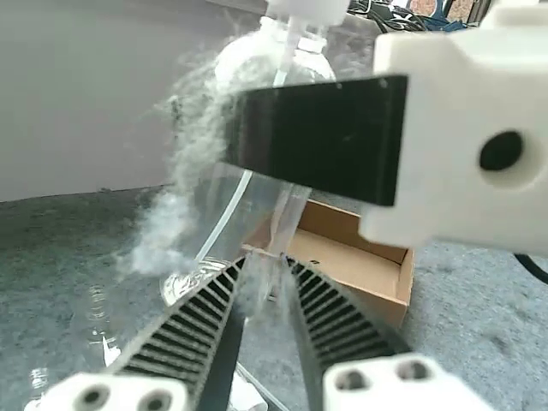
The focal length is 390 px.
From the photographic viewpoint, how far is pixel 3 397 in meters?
0.225

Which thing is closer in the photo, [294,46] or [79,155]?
[294,46]

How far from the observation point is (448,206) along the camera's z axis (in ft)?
0.227

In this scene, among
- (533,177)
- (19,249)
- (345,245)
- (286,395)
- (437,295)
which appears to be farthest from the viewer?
(345,245)

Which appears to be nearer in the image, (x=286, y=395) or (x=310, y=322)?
(x=310, y=322)

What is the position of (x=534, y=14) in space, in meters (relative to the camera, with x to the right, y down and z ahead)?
(0.053, -0.038, 0.077)

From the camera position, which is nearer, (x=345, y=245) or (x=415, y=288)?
(x=415, y=288)

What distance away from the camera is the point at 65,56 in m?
0.398

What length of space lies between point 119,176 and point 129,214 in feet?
0.237

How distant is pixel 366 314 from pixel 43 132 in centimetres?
43.0

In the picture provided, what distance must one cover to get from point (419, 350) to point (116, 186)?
39.3 centimetres

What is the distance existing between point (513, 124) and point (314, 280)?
0.067 metres

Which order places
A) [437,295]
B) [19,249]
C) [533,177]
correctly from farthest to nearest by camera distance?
1. [437,295]
2. [19,249]
3. [533,177]

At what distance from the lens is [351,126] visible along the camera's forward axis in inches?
2.77

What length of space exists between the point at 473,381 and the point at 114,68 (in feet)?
1.524

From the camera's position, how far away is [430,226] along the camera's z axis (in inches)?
2.82

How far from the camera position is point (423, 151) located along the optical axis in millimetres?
67

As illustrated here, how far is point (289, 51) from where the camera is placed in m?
0.109

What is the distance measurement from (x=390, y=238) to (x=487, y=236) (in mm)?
17

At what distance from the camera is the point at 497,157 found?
6.6 cm

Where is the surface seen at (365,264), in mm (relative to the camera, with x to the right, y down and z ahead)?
(105, 69, 443)

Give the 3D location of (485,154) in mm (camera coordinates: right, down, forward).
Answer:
(36, -8, 66)

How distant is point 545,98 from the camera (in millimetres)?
60
